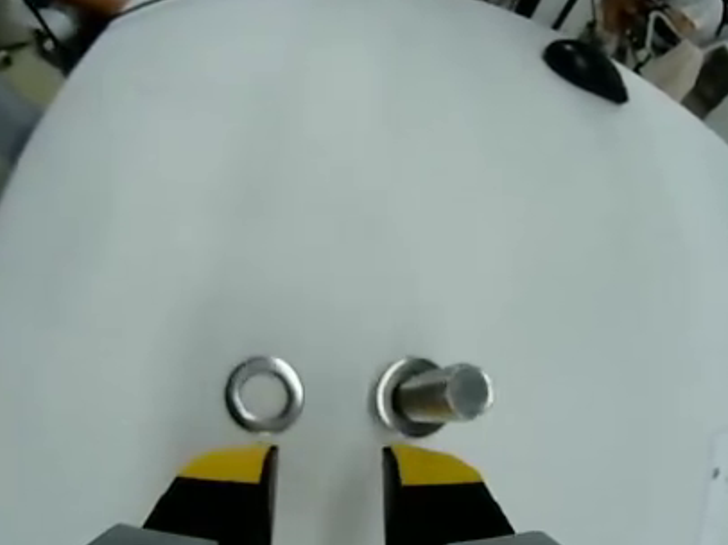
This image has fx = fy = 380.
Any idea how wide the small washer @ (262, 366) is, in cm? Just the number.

3.5

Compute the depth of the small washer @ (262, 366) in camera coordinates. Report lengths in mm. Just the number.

169

